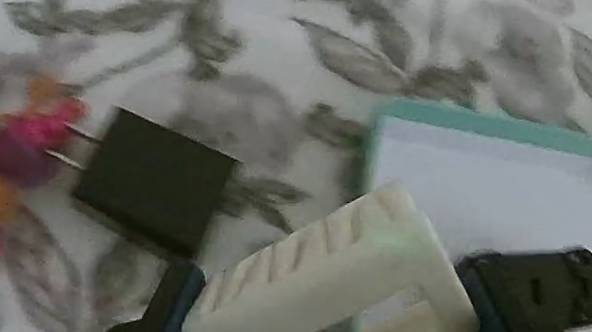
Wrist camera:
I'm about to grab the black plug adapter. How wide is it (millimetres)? 47 millimetres
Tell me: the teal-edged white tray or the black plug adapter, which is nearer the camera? the black plug adapter
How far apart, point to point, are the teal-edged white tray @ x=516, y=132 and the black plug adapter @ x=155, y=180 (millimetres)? 150 millimetres
